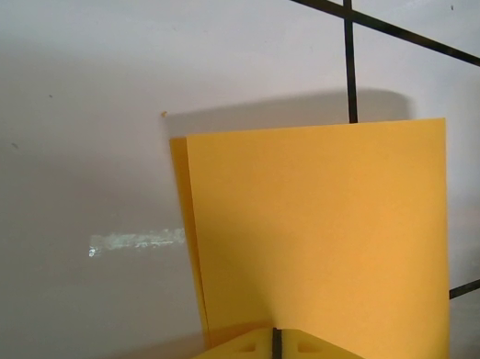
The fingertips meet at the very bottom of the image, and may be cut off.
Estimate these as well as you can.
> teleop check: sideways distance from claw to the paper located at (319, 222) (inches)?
0.5 to the right
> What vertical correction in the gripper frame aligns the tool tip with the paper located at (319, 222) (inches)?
1.0 up
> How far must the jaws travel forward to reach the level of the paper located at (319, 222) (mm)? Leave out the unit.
22
